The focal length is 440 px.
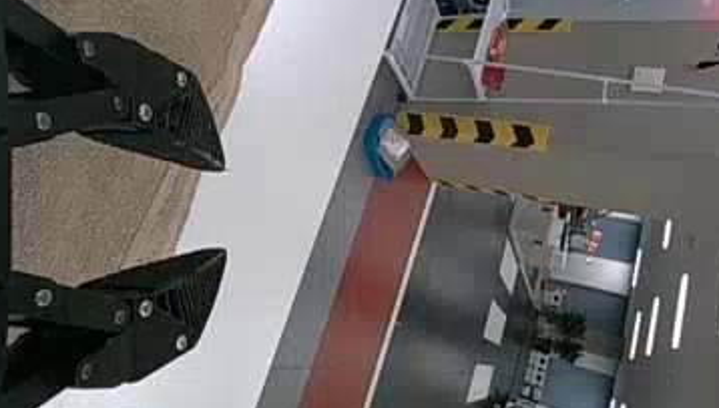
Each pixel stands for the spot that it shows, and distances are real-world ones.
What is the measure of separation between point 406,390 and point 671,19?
3.042 metres

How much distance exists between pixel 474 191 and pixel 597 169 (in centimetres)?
222.6

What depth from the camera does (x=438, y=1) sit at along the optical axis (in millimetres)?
2549

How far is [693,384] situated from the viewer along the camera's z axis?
5617 millimetres

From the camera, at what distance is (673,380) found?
664.4 cm

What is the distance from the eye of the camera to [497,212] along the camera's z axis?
215.68 inches

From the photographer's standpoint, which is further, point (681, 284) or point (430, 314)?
point (681, 284)

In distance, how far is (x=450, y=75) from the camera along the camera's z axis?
7.497ft

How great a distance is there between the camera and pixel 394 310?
2938 millimetres

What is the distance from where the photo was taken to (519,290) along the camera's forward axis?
9.053m

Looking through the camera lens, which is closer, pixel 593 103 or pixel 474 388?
pixel 593 103

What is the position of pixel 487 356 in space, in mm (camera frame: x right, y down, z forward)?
(2052, 2455, 6896)

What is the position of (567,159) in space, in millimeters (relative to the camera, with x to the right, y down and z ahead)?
(1018, -216, 2090)

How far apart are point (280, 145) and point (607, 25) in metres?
2.269

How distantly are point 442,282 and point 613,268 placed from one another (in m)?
11.965

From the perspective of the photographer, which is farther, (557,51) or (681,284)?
(681,284)

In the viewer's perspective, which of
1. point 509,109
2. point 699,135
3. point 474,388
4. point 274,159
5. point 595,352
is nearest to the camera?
point 274,159

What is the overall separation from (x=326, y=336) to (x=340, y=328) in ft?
0.444

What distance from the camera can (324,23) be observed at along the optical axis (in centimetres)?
40.5

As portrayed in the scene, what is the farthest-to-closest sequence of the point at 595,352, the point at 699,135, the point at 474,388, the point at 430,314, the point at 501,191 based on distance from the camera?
the point at 595,352, the point at 474,388, the point at 430,314, the point at 501,191, the point at 699,135

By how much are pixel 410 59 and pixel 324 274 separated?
3.871 feet

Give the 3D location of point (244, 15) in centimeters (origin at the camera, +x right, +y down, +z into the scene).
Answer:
(-8.4, -13.8, 32.1)

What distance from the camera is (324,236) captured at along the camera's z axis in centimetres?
198.3
